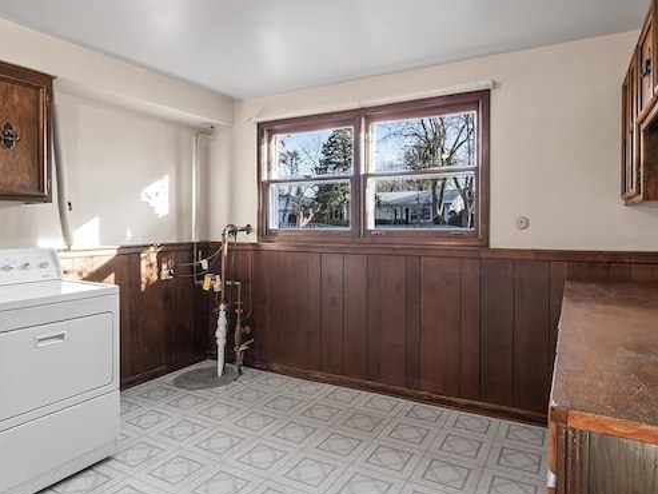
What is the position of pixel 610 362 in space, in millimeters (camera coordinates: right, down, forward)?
(701, 286, 1073)

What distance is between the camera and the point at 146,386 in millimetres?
3537

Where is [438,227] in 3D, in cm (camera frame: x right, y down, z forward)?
(81, -14, 318)

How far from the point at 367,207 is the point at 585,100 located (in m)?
1.63

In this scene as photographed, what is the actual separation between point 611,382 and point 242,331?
332cm

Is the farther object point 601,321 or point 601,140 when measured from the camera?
point 601,140

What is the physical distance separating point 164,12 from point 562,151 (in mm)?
2484

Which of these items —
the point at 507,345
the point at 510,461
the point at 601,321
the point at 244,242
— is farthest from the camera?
the point at 244,242

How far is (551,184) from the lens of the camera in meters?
2.74

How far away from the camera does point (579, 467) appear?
33.1 inches

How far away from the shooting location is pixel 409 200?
330 cm

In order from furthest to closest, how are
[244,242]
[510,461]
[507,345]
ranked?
[244,242]
[507,345]
[510,461]

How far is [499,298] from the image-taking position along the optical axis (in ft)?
9.53

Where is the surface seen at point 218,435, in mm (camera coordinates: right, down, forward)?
(-674, 1151, 2709)

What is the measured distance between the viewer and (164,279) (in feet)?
12.6

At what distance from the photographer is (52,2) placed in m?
2.21

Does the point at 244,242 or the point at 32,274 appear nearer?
the point at 32,274

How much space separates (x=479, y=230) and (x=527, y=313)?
2.05ft

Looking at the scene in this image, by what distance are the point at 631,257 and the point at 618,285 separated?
230 mm

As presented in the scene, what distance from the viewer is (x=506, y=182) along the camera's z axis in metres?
2.87

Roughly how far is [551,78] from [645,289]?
4.58ft

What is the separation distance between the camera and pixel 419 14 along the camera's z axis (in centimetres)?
229

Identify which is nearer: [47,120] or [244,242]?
[47,120]
